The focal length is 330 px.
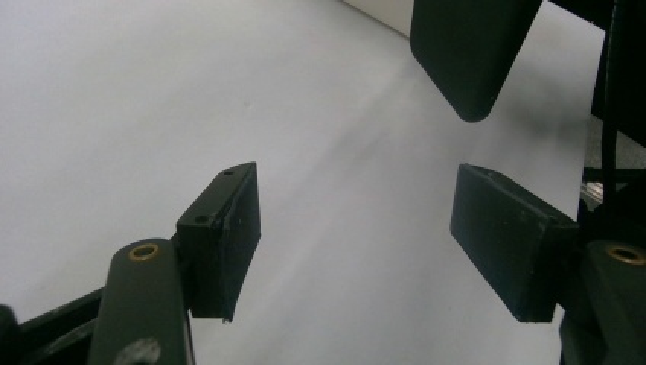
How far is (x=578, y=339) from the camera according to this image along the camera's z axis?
0.067 metres

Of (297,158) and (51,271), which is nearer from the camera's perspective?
(51,271)

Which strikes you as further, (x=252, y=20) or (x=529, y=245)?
(x=252, y=20)

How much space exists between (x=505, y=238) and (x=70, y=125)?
0.233 meters

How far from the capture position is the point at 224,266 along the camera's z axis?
0.074 metres

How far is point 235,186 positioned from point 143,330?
4.3 centimetres

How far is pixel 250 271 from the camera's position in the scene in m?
0.178

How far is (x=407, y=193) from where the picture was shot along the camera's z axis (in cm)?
22.7

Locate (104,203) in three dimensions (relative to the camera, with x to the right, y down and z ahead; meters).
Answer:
(-0.119, 0.011, 0.178)

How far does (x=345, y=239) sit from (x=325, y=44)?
0.176 metres

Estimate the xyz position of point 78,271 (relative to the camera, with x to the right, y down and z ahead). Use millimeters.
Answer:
(-119, 43, 160)

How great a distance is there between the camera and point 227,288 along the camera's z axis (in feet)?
0.247

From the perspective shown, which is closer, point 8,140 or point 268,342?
point 268,342

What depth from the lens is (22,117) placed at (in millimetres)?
192

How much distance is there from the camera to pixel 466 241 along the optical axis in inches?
4.20

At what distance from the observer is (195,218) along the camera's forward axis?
0.236ft

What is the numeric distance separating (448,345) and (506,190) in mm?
133

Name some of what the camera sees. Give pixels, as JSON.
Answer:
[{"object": "case", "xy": [468, 52]}]
